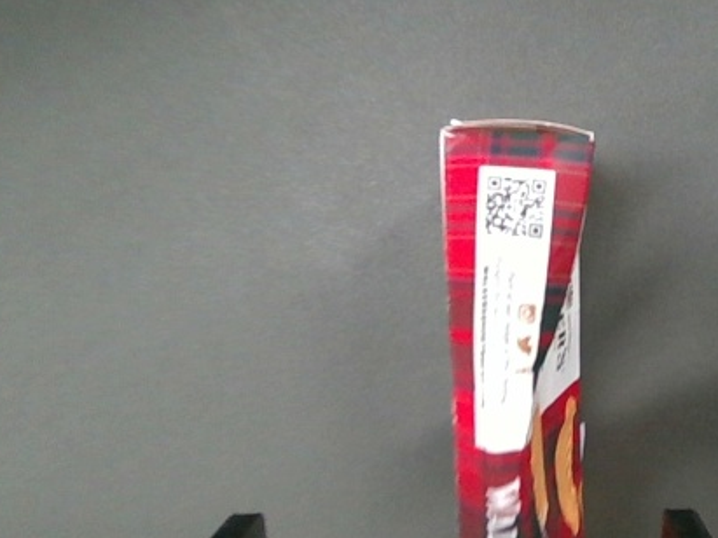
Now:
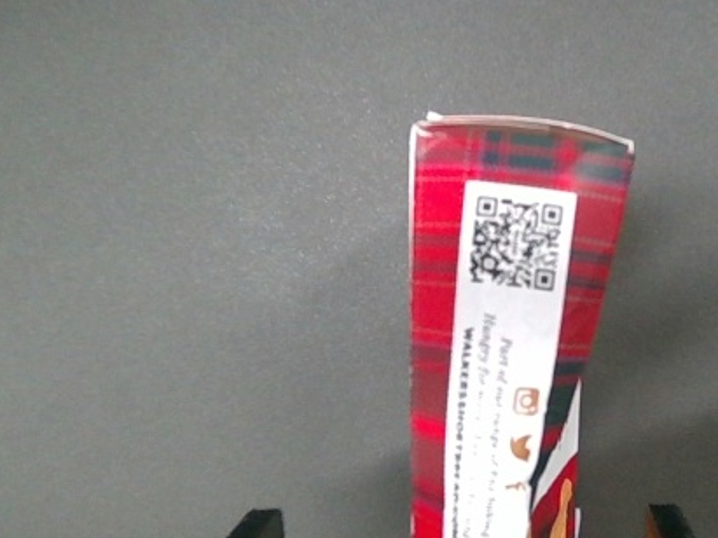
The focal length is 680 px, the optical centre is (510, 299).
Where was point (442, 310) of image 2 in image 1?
[467, 257]
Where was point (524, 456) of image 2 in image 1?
[528, 351]
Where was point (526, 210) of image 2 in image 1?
[521, 184]
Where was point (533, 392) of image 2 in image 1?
[531, 307]
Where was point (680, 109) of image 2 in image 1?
[650, 97]
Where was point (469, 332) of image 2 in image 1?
[486, 269]
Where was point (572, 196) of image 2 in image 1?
[552, 173]
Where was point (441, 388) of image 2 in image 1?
[469, 307]
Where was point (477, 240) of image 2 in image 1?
[489, 206]
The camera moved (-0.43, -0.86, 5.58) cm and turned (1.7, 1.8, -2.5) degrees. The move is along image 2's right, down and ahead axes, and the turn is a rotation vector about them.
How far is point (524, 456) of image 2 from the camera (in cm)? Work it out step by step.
In image 1: (528, 351)
Lens distortion: small
Corrected for the turn = (528, 351) rotated by (-1.7, -1.8, 2.5) degrees = (504, 372)
Disparity in y = 372 − 456 = -84 px
Pixels from centre = 372 − 299 = 73 px
Depth = (focal length × move down − pixels from centre × move ahead) ÷ disparity = (680 × (-0.86) − 73 × 5.58) ÷ (-84) = (-584.8 − 407.34) ÷ (-84) = -992.14 ÷ (-84) = 11.8 cm
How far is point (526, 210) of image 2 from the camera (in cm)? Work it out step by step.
In image 1: (521, 184)
Lens distortion: small
Corrected for the turn = (521, 184) rotated by (-1.7, -1.8, 2.5) degrees = (504, 205)
Disparity in x = 504 − 526 = -22 px
Pixels from centre = 504 − 510 = -6 px
Depth = (focal length × move right − pixels from centre × move ahead) ÷ disparity = (680 × (-0.43) − (-6) × 5.58) ÷ (-22) = (-292.4 − (-33.48)) ÷ (-22) = -258.92 ÷ (-22) = 11.8 cm
